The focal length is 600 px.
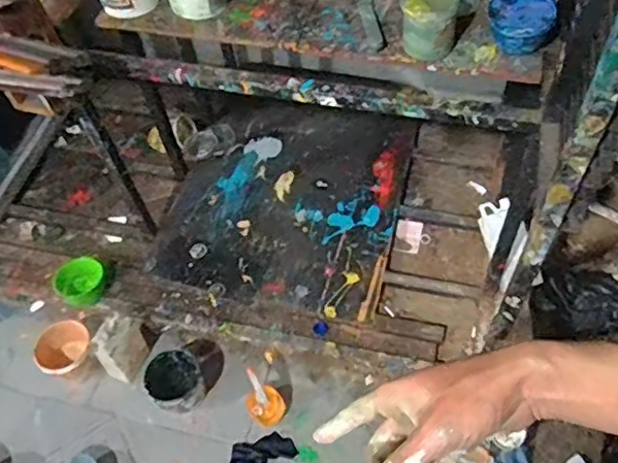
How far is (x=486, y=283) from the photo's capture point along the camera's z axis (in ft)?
4.83

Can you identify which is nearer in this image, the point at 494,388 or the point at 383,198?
the point at 494,388

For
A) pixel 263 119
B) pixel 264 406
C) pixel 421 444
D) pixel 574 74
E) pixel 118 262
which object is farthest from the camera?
pixel 263 119

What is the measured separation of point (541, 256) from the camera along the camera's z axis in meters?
0.87

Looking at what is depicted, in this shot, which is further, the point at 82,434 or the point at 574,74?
the point at 82,434

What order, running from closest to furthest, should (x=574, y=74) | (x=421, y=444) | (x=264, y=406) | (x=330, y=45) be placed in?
(x=421, y=444), (x=574, y=74), (x=330, y=45), (x=264, y=406)

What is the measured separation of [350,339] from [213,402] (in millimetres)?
370

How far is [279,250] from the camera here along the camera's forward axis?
5.278ft

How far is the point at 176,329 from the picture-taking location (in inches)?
62.50

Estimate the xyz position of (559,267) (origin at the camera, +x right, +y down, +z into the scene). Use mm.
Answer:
(590, 84, 1380)

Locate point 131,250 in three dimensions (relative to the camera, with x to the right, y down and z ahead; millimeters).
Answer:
(-467, 45, 1652)

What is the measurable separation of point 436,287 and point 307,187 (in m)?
0.46

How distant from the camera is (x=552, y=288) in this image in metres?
1.36

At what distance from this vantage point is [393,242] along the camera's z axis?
1.59m

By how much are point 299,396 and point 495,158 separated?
862 millimetres

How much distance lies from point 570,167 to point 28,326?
4.826 feet

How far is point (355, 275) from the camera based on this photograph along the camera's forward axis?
1.54 metres

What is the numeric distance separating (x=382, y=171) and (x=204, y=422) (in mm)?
821

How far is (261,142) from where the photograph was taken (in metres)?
1.79

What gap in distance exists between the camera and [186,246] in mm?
1633

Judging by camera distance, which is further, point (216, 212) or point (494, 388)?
point (216, 212)

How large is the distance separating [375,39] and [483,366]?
2.569ft

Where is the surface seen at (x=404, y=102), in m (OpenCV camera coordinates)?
(0.163, -0.218, 0.992)
